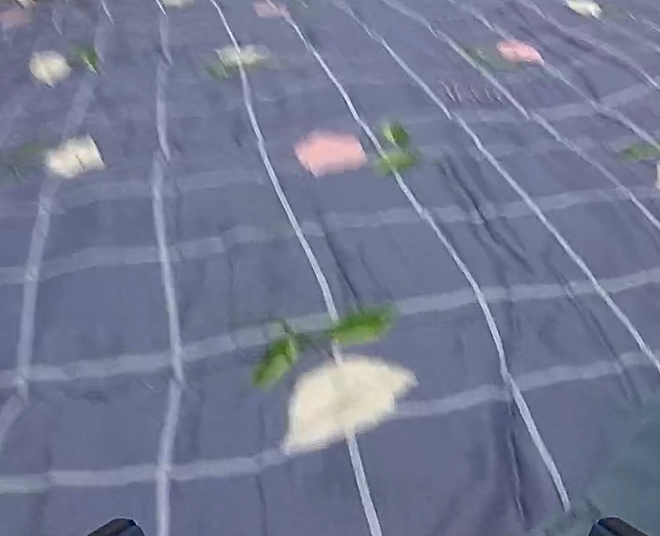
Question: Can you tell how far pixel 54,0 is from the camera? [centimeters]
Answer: 86.2 centimeters.

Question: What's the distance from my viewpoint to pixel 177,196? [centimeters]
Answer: 37.5 centimeters.

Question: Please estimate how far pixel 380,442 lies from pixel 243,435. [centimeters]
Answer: 4.8 centimeters.

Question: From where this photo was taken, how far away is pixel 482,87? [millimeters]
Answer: 532 millimeters.

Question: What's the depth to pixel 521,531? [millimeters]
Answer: 191 millimeters.

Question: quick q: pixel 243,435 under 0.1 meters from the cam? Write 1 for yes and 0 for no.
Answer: 0

